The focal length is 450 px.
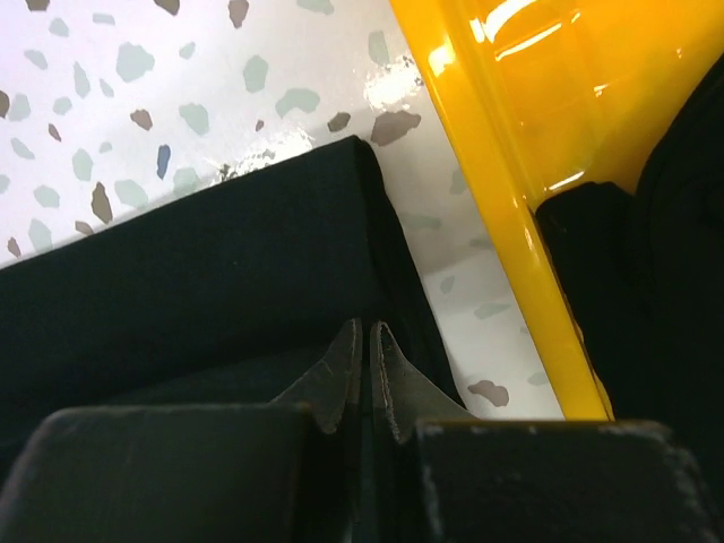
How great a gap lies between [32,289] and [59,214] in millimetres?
50

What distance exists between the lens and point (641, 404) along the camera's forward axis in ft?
0.58

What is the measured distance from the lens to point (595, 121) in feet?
0.51

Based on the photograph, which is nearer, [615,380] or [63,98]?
[615,380]

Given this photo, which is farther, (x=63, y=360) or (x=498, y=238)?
(x=63, y=360)

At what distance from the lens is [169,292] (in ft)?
0.72

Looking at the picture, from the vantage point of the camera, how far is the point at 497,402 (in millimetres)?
211

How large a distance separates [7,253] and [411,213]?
232 mm

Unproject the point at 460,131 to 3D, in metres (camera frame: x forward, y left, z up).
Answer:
(0.113, -0.023, 0.037)

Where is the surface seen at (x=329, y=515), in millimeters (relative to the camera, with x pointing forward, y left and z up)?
(62, 6, -33)

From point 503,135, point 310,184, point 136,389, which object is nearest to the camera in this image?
point 503,135

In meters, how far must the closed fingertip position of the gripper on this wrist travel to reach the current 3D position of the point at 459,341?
0.07

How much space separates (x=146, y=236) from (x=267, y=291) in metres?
0.07

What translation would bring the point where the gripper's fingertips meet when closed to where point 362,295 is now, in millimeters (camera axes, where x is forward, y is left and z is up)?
(46, 2, 10)

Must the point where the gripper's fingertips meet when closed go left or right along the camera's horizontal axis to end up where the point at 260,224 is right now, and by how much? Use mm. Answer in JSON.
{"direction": "left", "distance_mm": 48}

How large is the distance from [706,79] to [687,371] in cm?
10.3

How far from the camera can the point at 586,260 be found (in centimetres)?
16.4

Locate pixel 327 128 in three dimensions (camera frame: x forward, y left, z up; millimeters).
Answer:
(183, 18, 62)

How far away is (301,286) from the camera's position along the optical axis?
0.20 metres

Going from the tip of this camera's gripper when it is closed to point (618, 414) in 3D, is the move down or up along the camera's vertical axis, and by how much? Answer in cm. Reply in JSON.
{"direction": "down", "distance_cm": 3.8}

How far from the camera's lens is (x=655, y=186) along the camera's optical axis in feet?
0.43

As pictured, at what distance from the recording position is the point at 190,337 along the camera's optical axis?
226 millimetres

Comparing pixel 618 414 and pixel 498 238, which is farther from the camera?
pixel 618 414

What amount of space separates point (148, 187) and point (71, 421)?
0.672ft

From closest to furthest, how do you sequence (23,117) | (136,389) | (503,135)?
1. (503,135)
2. (23,117)
3. (136,389)

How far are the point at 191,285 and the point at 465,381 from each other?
140 millimetres

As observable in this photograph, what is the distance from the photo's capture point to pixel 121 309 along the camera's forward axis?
0.23 m
